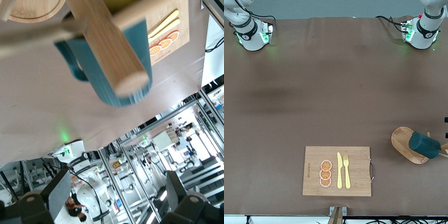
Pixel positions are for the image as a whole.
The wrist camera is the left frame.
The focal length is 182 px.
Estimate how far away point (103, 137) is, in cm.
152.1
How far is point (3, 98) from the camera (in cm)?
50.7
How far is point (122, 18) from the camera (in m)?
0.11
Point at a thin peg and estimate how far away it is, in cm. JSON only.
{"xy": [20, 42], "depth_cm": 9.2}
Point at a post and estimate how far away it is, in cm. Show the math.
Position in the image: (107, 42)
Edges: (92, 51), (123, 34)
Apparent size = sqrt((123 - 92)^2 + (51 - 34)^2) = 35 px
Actual size: about 2.3 cm
Distance from the camera = focal length * actual size / apparent size = 182 * 2.3 / 35 = 12.0 cm
